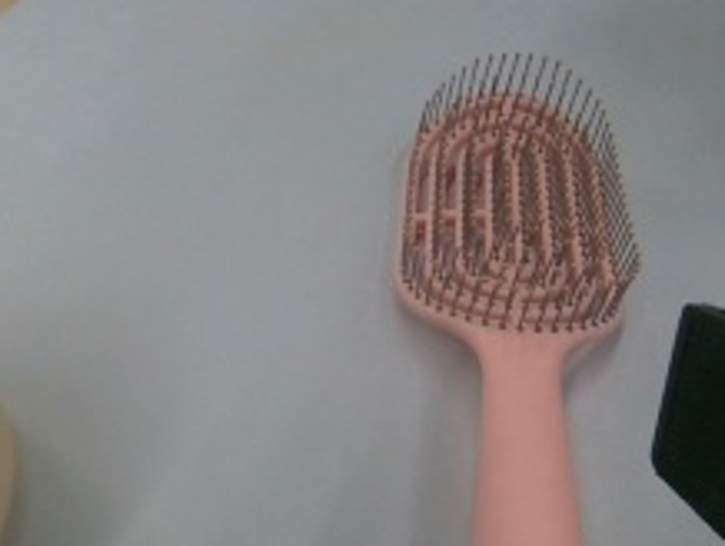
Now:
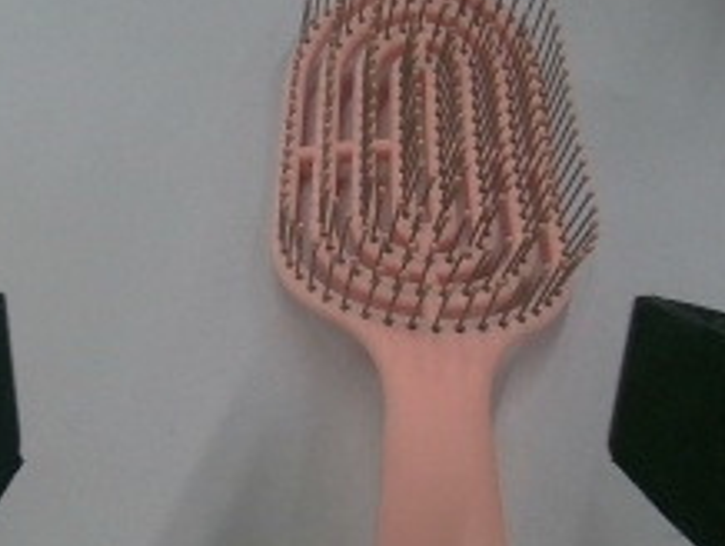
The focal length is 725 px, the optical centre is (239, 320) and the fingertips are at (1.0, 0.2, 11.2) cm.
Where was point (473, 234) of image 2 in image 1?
[547, 271]
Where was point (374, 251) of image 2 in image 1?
[473, 281]
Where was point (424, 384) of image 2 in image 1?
[511, 368]
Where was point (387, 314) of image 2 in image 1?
[483, 319]
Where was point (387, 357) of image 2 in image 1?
[484, 348]
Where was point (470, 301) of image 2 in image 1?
[544, 313]
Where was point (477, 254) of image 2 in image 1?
[549, 283]
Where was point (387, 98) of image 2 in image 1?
[482, 181]
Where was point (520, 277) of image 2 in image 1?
[582, 300]
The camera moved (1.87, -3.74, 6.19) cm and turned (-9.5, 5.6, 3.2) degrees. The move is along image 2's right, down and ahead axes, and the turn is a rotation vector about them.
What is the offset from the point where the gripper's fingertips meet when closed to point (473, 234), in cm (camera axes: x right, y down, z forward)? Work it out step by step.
In image 1: (547, 271)
Lens distortion: small
Corrected for the turn = (547, 271) rotated by (9.5, -5.6, -3.2) degrees = (467, 136)
Disparity in y = 136 - 234 = -98 px
Pixels from centre = 136 - 320 = -184 px
Depth = (focal length * move down - pixels from centre * move ahead) / disparity = (725 * (-3.74) - (-184) * 6.19) / (-98) = (-2711.5 - (-1138.96)) / (-98) = -1572.54 / (-98) = 16.0 cm
Right of the camera = (x - centre x) * depth / focal length = (473 - 239) * 16.0 / 725 = 5.2 cm
Down from the camera = (y - centre y) * depth / focal length = (234 - 320) * 16.0 / 725 = -1.9 cm
From the fingertips = (right, down, depth) - fingertips = (5.2, -1.9, 16.0) - (1.0, 0.2, 11.2) = (4.2, -2.1, 4.8) cm
Between the fingers? no
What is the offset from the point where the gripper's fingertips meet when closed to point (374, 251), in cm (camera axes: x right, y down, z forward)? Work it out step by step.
In image 1: (473, 281)
Lens distortion: small
Corrected for the turn = (473, 281) rotated by (9.5, -5.6, -3.2) degrees = (396, 150)
Disparity in y = 150 - 251 = -101 px
Pixels from centre = 150 - 320 = -170 px
Depth = (focal length * move down - pixels from centre * move ahead) / disparity = (725 * (-3.74) - (-170) * 6.19) / (-101) = (-2711.5 - (-1052.3)) / (-101) = -1659.2 / (-101) = 16.4 cm
Right of the camera = (x - centre x) * depth / focal length = (374 - 239) * 16.4 / 725 = 3.1 cm
Down from the camera = (y - centre y) * depth / focal length = (251 - 320) * 16.4 / 725 = -1.6 cm
From the fingertips = (right, down, depth) - fingertips = (3.1, -1.6, 16.4) - (1.0, 0.2, 11.2) = (2.1, -1.8, 5.2) cm
Between the fingers? no
